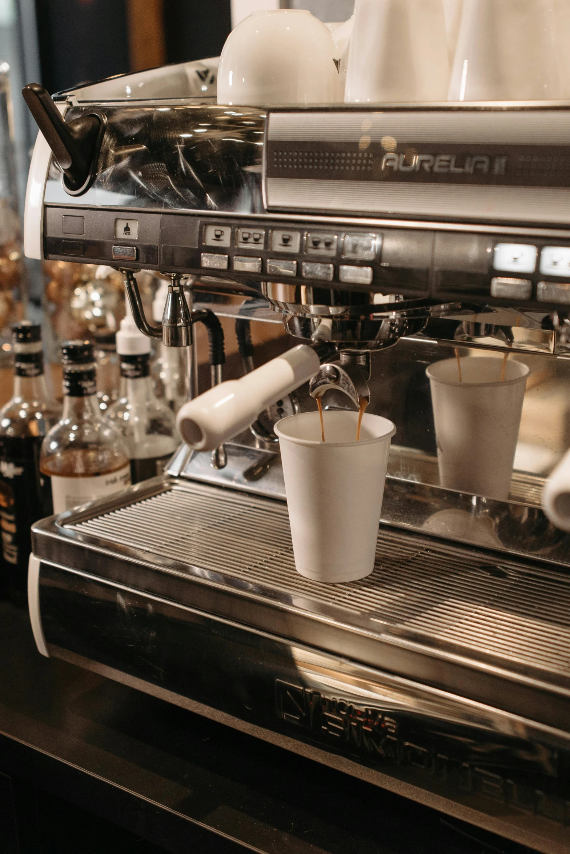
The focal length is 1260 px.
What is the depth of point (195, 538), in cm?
105.8
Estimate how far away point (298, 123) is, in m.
0.892
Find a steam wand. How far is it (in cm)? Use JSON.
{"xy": [182, 330], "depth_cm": 101.5}
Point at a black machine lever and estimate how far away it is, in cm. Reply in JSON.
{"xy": [67, 138], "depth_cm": 96.9}
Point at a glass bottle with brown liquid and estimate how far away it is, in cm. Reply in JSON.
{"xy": [83, 438], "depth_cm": 124.1}
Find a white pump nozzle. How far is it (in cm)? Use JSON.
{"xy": [131, 336], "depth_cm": 129.7}
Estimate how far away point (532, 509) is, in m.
1.015
